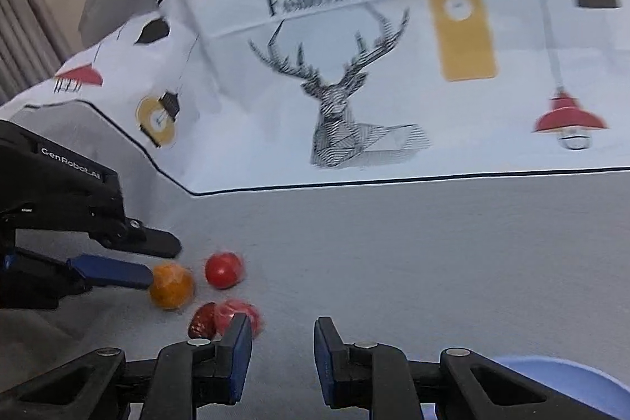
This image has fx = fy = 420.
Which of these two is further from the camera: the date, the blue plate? the date
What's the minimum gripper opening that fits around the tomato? 3.3 cm
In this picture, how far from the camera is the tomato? 32.7 cm
